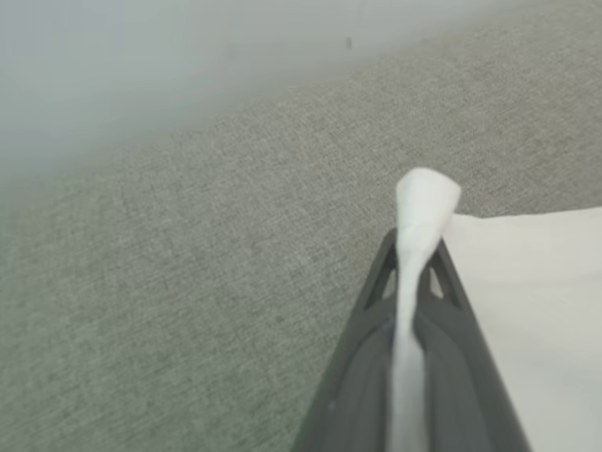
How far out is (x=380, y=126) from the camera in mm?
182

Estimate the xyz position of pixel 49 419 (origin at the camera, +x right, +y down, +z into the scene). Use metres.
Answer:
(-0.067, 0.052, 0.138)

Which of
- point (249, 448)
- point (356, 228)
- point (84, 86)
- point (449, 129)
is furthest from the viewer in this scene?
point (84, 86)

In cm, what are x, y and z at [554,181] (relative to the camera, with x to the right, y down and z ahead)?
(9.8, -1.7, 15.7)

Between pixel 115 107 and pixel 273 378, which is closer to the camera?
pixel 273 378

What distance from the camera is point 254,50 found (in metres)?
0.303

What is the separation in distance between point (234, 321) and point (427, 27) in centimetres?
28.5

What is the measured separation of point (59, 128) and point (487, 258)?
0.901ft

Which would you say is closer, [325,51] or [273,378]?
[273,378]

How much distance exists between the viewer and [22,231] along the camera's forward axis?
18.0 centimetres

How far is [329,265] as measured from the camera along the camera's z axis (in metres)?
0.151

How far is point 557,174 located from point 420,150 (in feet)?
0.184

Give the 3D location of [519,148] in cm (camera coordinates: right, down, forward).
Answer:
(9.0, -3.2, 17.0)

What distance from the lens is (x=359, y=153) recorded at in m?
0.179

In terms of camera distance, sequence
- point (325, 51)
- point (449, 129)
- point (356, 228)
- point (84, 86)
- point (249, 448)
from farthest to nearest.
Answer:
point (325, 51), point (84, 86), point (449, 129), point (356, 228), point (249, 448)

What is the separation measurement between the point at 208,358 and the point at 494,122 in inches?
5.65

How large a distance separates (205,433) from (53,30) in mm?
235

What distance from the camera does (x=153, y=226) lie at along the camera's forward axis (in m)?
0.176

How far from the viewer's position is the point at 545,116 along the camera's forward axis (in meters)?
0.178

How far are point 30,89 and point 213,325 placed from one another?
0.215 meters

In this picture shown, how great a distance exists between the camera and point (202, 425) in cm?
12.8

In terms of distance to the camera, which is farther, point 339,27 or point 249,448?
point 339,27

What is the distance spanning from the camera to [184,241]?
0.170 m
